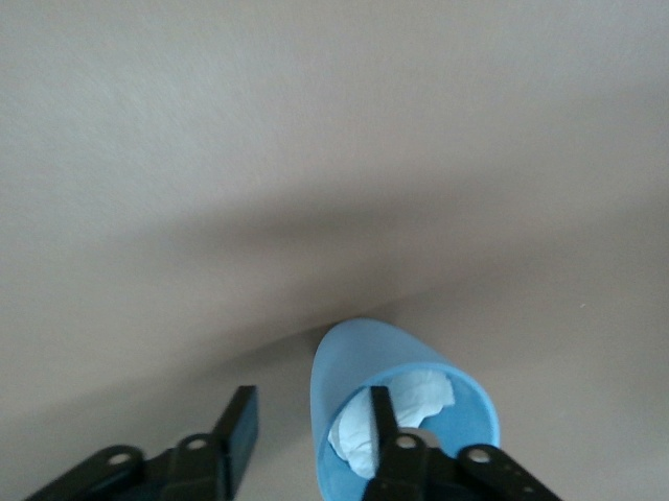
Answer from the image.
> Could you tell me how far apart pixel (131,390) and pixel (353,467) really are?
Roughly 15.0 cm.
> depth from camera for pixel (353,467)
It's about 18.1 cm away.
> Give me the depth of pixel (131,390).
Estimated at 24.7 cm.
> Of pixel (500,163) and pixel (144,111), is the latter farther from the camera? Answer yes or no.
No
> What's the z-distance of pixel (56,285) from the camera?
It's 22.6 cm away.
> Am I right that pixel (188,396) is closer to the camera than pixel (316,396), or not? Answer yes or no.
No
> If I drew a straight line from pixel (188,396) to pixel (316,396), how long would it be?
10.0 cm
